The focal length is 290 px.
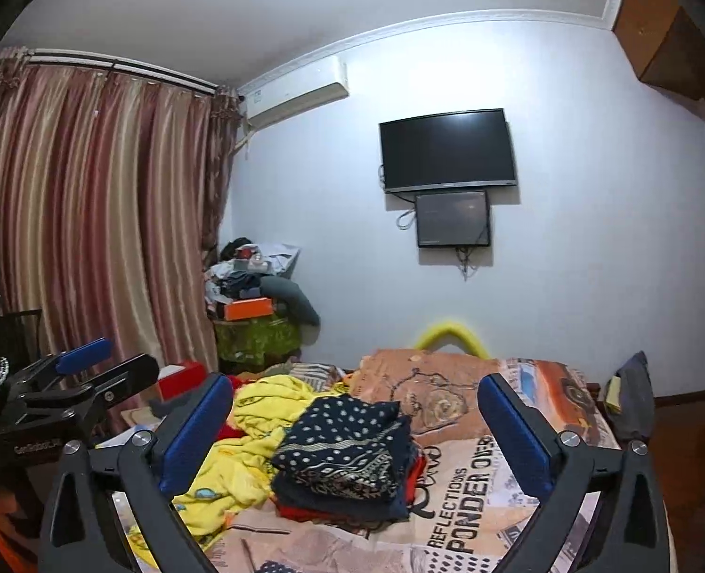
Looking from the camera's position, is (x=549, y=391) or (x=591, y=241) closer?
(x=549, y=391)

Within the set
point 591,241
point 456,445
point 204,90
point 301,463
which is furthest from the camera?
point 204,90

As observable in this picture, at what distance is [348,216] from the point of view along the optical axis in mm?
1758

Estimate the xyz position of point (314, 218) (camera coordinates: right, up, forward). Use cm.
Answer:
(-24.7, 44.5, 186.9)

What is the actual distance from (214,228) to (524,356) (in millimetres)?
2293

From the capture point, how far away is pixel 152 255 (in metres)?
1.523

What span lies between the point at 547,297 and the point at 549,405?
90.5cm

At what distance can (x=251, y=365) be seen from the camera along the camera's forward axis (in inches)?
65.10

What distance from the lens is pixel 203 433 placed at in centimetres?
8.3

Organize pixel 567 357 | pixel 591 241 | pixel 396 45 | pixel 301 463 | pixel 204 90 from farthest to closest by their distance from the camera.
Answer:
pixel 204 90 > pixel 396 45 > pixel 567 357 > pixel 591 241 > pixel 301 463

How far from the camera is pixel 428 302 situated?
160.1 cm

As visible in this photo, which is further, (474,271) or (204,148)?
(204,148)

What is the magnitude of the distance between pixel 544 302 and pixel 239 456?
4.959 ft

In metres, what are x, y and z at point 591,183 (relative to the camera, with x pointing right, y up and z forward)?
(1.259, 0.556, 1.075)

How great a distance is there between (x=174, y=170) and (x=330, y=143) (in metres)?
1.100

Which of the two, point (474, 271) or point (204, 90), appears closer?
point (474, 271)

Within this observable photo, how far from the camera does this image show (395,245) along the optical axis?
164.6 cm

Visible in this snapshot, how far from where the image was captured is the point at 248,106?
184.3 centimetres

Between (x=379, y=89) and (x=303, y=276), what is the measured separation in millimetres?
1356

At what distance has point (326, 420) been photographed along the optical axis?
47.9 centimetres

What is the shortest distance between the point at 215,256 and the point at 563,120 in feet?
8.354

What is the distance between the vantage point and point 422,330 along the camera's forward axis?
5.370ft

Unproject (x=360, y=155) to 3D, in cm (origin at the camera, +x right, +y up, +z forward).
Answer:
(5.1, 80.5, 165.9)
